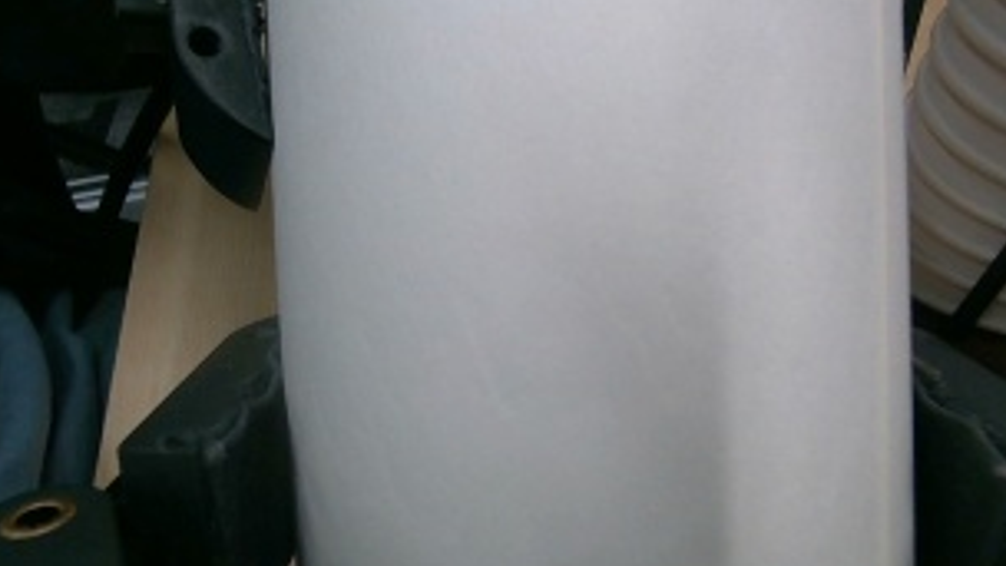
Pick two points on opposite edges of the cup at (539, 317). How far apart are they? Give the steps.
Real size ≈ 6.2 cm
Opposite edges: (281, 322), (907, 312)
Apparent size = √((907 - 281)² + (322 - 312)²) = 626 px
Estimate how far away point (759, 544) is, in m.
0.06
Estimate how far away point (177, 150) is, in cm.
33.8
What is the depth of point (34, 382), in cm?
24.2
